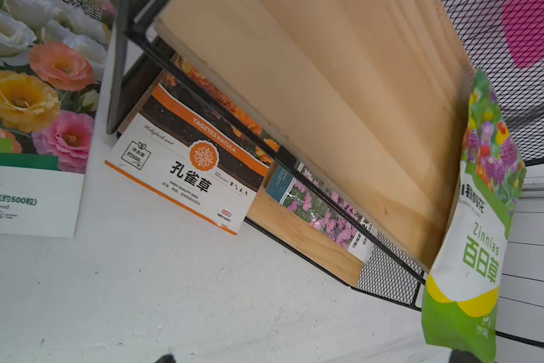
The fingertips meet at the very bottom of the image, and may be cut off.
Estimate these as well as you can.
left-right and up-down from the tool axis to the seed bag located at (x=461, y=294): right by 0.101 m, down by 0.038 m
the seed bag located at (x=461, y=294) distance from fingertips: 0.128 m
